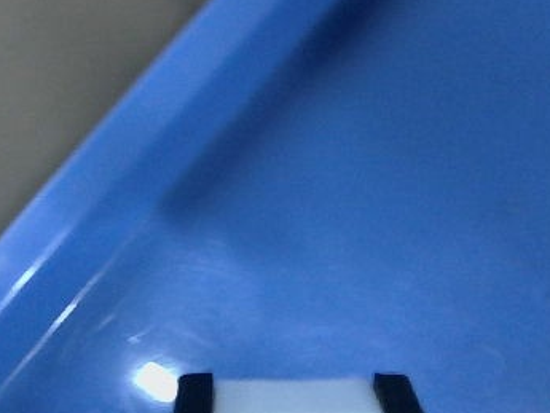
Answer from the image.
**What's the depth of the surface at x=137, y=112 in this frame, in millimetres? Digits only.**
198

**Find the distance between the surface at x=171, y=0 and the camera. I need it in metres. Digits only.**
0.213

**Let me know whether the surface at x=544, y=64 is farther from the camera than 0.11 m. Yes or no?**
yes

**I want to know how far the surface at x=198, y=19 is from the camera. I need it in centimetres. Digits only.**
19.6

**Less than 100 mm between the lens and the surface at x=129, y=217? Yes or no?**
no

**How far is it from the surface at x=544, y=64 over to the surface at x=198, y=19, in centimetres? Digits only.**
10.3

